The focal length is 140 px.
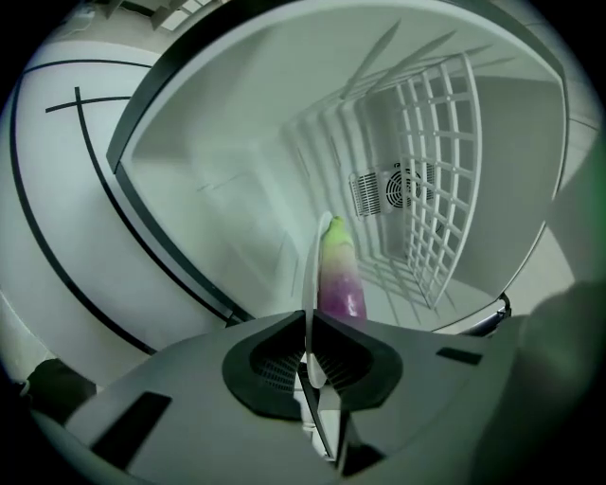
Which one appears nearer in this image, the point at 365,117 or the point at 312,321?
the point at 312,321

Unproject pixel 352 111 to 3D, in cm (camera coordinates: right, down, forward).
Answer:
(7.7, -20.8, 17.6)

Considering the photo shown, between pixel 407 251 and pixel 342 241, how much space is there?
25.7 cm

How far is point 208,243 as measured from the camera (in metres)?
0.111

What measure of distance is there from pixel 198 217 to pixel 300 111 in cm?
21.6

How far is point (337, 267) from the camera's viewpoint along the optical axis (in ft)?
0.412

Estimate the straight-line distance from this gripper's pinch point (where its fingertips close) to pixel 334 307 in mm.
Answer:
20

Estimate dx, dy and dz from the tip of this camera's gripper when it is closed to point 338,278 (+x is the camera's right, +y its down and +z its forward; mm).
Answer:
(22, -19, 13)

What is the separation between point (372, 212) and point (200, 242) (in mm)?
300

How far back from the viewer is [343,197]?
0.272 metres

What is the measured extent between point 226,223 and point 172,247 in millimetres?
59

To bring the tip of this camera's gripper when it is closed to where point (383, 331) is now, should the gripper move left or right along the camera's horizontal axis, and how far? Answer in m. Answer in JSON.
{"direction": "right", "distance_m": 0.036}

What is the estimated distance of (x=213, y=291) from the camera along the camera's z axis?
0.419ft

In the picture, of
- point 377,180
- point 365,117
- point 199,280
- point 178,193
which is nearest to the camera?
point 178,193

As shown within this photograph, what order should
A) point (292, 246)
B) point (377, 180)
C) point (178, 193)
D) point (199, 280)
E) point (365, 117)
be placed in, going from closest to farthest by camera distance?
point (178, 193), point (199, 280), point (365, 117), point (377, 180), point (292, 246)

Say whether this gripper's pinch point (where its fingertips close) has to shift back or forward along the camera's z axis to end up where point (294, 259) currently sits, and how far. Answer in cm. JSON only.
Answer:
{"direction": "forward", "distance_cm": 18.6}

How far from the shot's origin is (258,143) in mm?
208

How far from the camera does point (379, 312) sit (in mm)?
254

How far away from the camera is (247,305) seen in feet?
0.459

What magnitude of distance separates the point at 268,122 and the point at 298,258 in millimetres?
274

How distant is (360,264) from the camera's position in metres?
0.360

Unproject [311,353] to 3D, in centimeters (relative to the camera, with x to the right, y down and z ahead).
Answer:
(0.6, 9.4, 10.0)

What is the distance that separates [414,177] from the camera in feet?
0.592

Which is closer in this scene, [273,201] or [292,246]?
[273,201]

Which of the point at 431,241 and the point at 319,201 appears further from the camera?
the point at 319,201

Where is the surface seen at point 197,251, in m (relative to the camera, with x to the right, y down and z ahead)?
(-0.087, 0.009, 0.100)

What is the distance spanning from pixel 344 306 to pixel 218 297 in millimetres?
135
